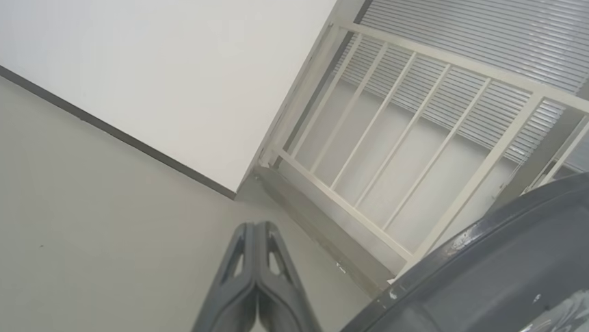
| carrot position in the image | No carrot visible. |
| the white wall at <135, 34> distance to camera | 1316 mm. |
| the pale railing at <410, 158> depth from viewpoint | 1302 mm. |
